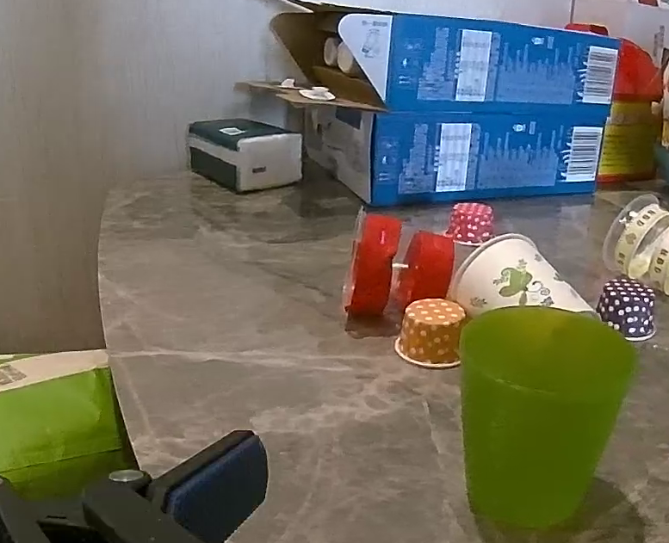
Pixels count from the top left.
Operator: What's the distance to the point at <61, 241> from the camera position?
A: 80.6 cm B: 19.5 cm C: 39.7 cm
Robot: A
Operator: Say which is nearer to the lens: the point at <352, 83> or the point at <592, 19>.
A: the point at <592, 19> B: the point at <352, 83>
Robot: B
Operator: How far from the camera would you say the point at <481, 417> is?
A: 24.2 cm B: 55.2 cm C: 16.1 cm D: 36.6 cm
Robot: A
